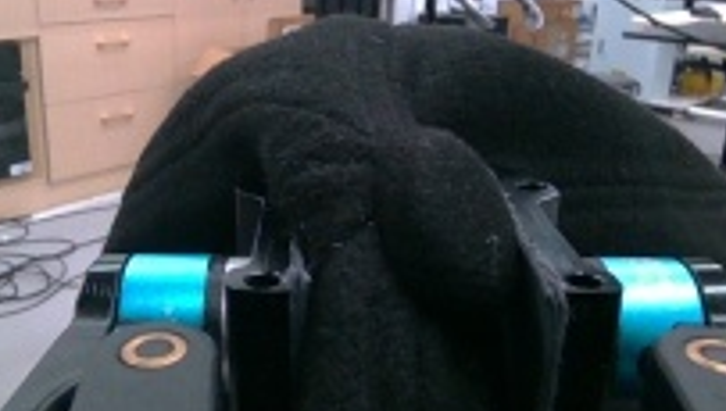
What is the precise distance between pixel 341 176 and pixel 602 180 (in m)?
0.053

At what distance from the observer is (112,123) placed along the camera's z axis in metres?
2.843

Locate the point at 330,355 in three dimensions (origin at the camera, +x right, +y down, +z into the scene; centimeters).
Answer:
(-0.3, 1.6, 8.1)

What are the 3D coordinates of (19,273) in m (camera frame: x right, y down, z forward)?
(-1.013, 0.201, 2.229)

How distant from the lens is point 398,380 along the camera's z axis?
0.081m

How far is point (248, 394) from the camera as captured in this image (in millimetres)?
80

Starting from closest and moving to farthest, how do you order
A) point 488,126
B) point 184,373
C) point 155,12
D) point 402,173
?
point 184,373 → point 402,173 → point 488,126 → point 155,12

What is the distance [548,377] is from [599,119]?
0.061 meters

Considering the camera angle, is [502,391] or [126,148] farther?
[126,148]

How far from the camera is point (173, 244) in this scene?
0.352 feet

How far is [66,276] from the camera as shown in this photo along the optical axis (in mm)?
2233

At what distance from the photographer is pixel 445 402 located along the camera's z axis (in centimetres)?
8.2

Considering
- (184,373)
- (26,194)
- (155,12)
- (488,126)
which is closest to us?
(184,373)

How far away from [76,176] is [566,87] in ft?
9.376

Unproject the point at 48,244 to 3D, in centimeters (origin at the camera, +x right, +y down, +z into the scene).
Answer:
(-101.6, 12.7, 244.5)

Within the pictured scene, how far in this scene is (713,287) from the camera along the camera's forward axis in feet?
0.277

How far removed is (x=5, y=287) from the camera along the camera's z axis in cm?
214.1

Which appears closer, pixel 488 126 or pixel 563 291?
pixel 563 291

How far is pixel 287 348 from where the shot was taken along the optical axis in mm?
80

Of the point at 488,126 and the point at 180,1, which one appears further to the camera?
the point at 180,1

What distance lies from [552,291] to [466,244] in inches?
0.42

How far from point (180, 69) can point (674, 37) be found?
1.856 m

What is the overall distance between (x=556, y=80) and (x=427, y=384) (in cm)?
6.5
